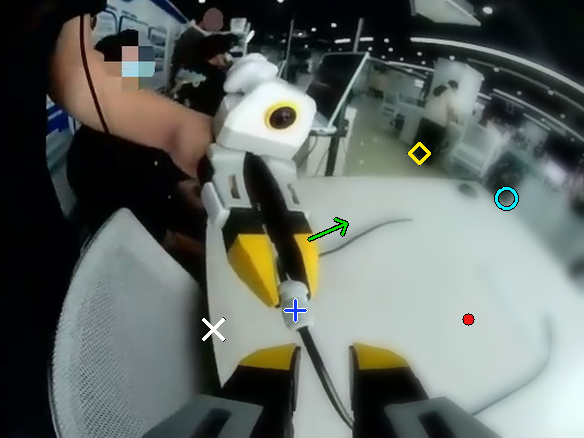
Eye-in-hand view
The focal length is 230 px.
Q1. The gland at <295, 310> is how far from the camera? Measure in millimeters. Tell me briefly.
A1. The gland at <295, 310> sits 120 mm from the camera.

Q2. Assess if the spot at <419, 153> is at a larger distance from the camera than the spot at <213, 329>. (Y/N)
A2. Y

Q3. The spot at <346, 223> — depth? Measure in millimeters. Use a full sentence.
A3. Along the camera's viewing axis, the spot at <346, 223> is 513 mm out.

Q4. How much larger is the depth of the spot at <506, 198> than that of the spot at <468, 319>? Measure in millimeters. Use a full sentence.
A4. Along the optical axis, the spot at <506, 198> is offset behind the spot at <468, 319> by 1374 mm.

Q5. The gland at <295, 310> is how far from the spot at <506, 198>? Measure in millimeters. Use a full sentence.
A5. The gland at <295, 310> lies at a distance from the spot at <506, 198> of about 2775 mm.

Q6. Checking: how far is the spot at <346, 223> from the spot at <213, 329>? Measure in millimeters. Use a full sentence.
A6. From the spot at <346, 223> to the spot at <213, 329> it is 357 mm.

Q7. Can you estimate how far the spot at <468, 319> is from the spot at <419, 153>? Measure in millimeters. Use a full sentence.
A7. In the real scene, the spot at <419, 153> and the spot at <468, 319> are separated by 3591 mm, point to point.

